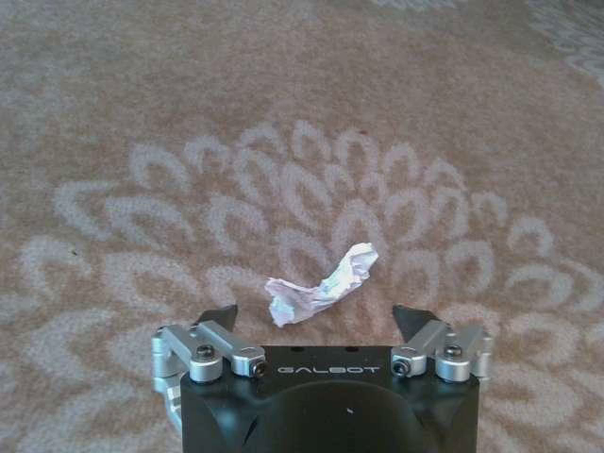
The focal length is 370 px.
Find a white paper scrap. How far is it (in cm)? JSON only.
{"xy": [294, 304], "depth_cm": 22.8}
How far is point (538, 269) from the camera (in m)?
0.300
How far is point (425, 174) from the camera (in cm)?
33.8
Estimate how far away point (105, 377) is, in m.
0.192
